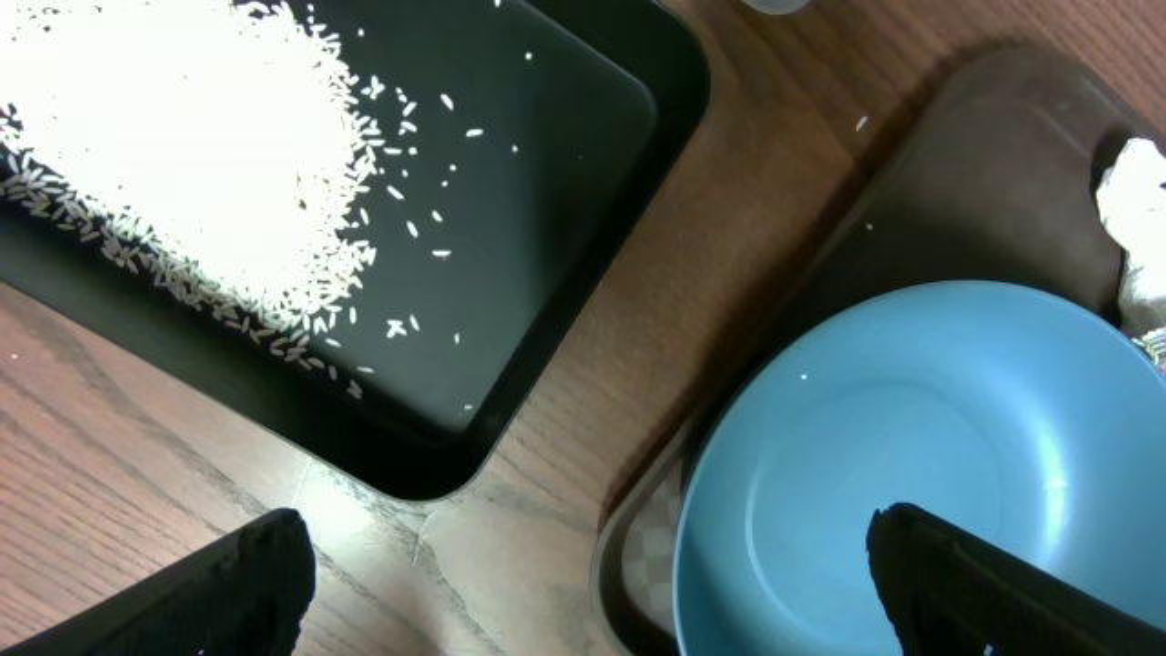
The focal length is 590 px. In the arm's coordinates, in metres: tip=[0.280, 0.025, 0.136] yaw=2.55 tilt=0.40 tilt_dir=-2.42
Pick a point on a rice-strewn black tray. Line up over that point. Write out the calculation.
Rice-strewn black tray: at (596, 102)
Spot straight below the gripper: (545, 387)
Gap right in the picture ≈ 0.018 m
Gap up in the picture ≈ 0.112 m
Picture right, in the arm's axes = (cos(yaw), sin(yaw)) = (cos(2.55), sin(2.55)) = (-0.830, 0.558)
Picture up, in the arm's axes = (-sin(yaw), cos(yaw)) = (-0.558, -0.830)
Move = gap right × picture right + gap up × picture up = 0.018 × (-0.830, 0.558) + 0.112 × (-0.558, -0.830) = (-0.077, -0.083) m
Target = tip + move = (0.280, 0.025) + (-0.077, -0.083) = (0.203, -0.058) m
Distance to move = √((-0.077)² + (-0.083)²) = 0.113 m
Lined up before the move (within 0.02 m)? 0.113 ≥ 0.02, so no
